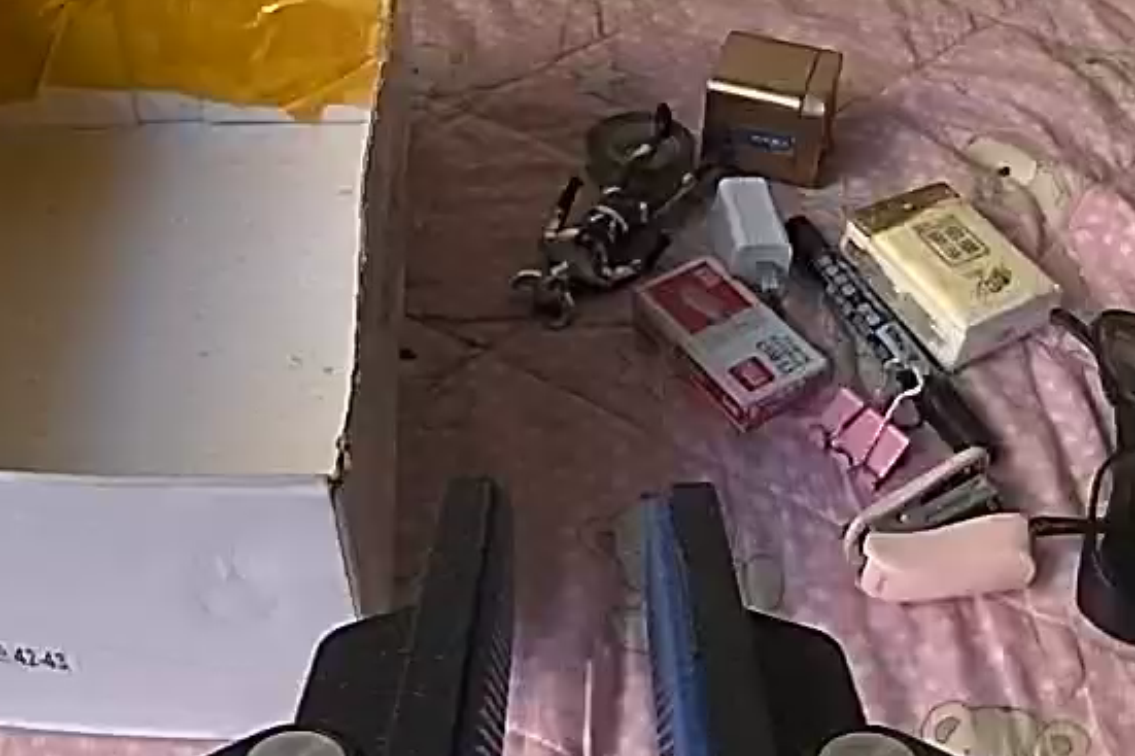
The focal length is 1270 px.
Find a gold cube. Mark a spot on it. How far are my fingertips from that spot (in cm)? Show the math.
Where the fingertips would meet: at (572, 520), depth ≈ 13.1 cm
Gold cube: at (777, 108), depth ≈ 52.2 cm
Ahead = object depth - fingertip depth = 52.2 - 13.1 = 39.1 cm
Right of the fingertips ≈ 8.4 cm
Down from the fingertips ≈ -6.9 cm
Distance = √(ahead² + right² + down²) = √(39.1² + 8.4² + (-6.9)²) = 40.6 cm
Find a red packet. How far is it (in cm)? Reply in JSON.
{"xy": [726, 340], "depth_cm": 44.7}
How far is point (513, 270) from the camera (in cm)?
49.7
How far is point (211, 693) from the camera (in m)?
0.32
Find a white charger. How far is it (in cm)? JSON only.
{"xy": [752, 227], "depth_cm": 48.0}
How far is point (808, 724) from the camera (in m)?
0.09
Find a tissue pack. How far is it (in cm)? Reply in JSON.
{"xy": [958, 268], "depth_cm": 46.4}
